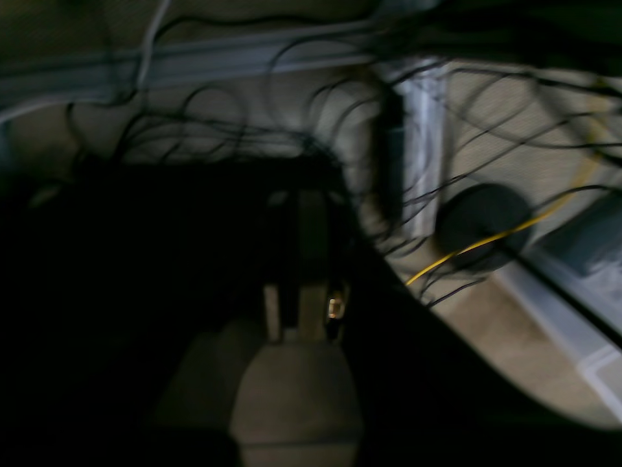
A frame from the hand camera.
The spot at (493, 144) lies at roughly 0.422 meters from the camera.
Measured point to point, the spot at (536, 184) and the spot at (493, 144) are 0.084 meters apart.
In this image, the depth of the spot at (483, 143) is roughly 0.420 meters.
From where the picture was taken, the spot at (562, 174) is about 0.443 meters away.
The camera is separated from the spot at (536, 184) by 0.448 meters.
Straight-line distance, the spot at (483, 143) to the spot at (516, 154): 0.046 meters.
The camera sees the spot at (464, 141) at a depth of 0.417 meters.
